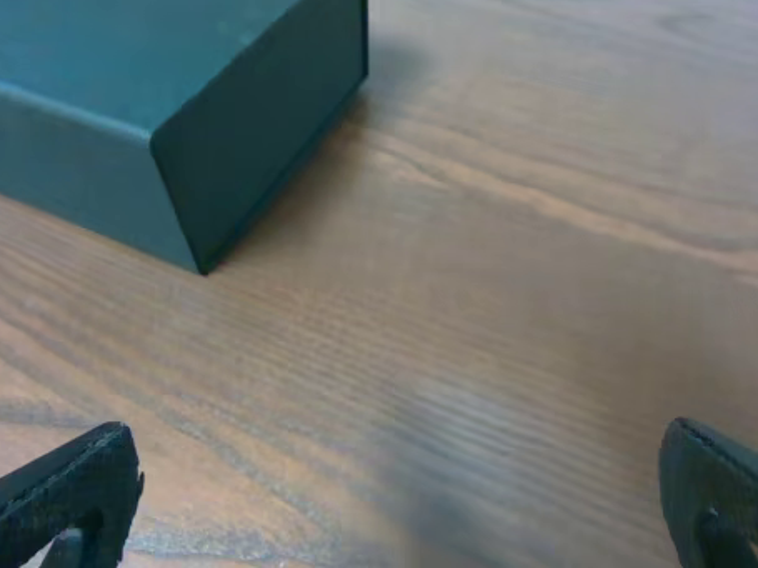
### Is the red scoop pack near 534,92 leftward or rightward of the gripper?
not in the image

### What offset, measured in the gripper's frame, separates the fingertips from the container near 80,84 in inches? No need to be exact.
5 left, then 2 up, then 6 forward

